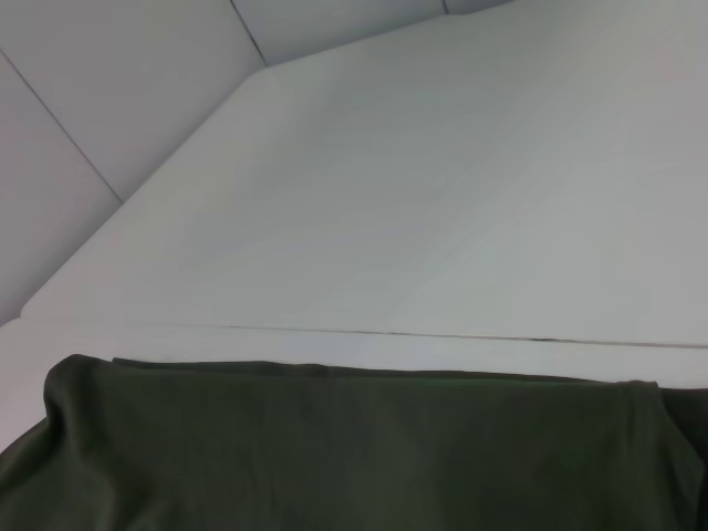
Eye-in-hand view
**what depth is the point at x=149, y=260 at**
30.9 inches

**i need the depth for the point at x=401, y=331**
19.0 inches

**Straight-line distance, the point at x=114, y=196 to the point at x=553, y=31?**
25.0 inches

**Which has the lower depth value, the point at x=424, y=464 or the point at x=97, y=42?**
the point at x=424, y=464

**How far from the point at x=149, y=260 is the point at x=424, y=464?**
19.9 inches

